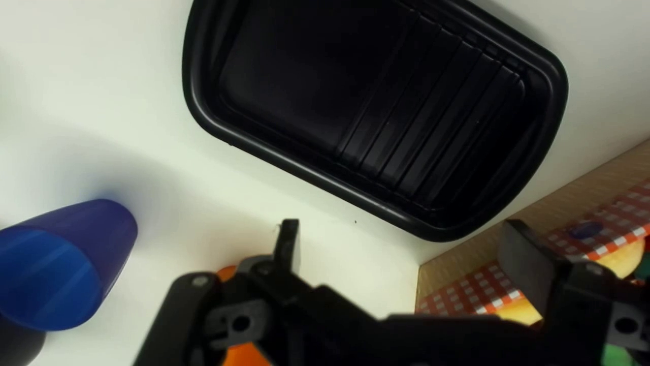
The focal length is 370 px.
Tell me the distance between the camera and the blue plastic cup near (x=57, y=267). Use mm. 286 millimetres
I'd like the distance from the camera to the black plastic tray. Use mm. 279 millimetres
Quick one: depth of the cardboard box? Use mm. 239 millimetres
